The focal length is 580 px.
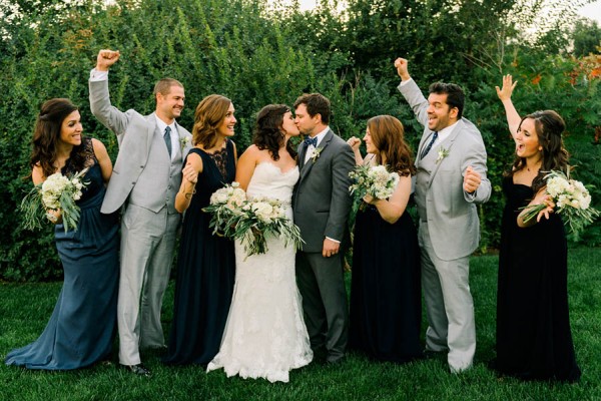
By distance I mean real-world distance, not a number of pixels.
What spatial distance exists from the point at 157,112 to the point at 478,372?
3.73 m

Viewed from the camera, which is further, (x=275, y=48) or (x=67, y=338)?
(x=275, y=48)

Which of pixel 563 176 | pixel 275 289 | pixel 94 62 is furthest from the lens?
pixel 94 62

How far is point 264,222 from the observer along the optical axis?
4.85 m

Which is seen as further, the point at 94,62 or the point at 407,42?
the point at 407,42

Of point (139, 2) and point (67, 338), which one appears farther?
point (139, 2)

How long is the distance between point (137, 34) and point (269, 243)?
5.90m

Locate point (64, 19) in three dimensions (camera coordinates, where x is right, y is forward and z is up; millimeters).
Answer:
(-4194, 10266, 3215)

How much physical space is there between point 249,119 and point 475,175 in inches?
170

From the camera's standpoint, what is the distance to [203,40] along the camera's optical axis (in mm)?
9617

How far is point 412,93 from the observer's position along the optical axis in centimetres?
606

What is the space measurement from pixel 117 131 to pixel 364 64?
729cm

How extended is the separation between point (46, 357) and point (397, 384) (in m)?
3.11

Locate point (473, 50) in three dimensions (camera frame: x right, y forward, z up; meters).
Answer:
(3.53, 11.78, 3.06)

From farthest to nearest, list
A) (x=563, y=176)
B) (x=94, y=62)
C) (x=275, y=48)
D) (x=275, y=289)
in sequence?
(x=275, y=48), (x=94, y=62), (x=275, y=289), (x=563, y=176)

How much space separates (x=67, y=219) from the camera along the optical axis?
4.83 meters

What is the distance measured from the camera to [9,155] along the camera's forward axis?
834cm

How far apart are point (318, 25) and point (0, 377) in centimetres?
875

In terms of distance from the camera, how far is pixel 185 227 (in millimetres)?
5406

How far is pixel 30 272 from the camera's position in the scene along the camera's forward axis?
8.95 meters

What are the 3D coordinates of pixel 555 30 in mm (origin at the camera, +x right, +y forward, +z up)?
(5550, 12570, 3696)

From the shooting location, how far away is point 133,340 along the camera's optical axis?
522cm

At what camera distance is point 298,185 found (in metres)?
5.41
